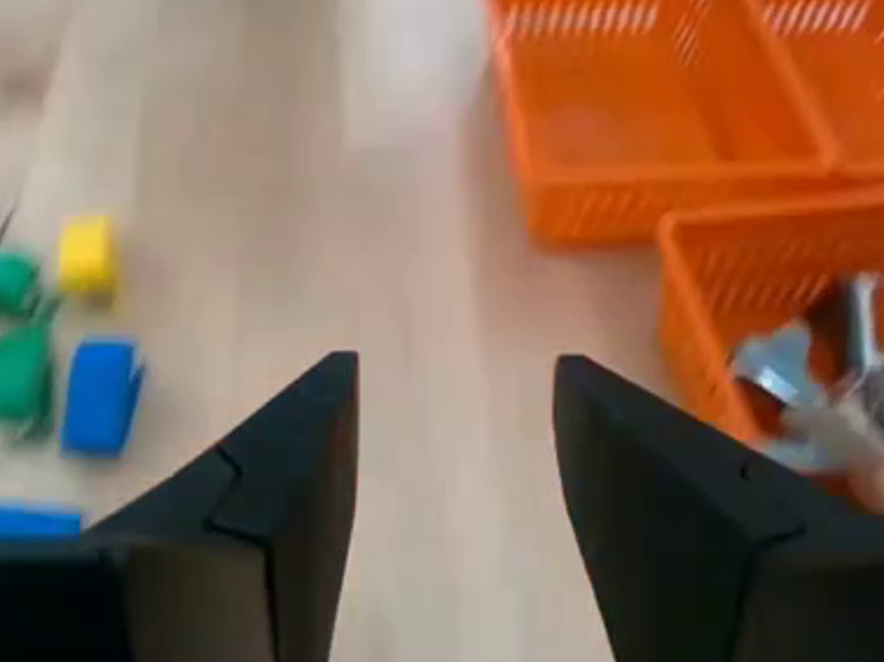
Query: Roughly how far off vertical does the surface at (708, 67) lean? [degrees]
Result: 6
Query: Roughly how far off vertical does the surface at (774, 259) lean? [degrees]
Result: 8
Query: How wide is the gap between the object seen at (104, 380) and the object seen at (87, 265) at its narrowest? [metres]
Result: 0.03
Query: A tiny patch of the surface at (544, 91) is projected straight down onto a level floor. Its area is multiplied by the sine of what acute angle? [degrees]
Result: 89
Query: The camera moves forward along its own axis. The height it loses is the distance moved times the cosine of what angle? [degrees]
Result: 30
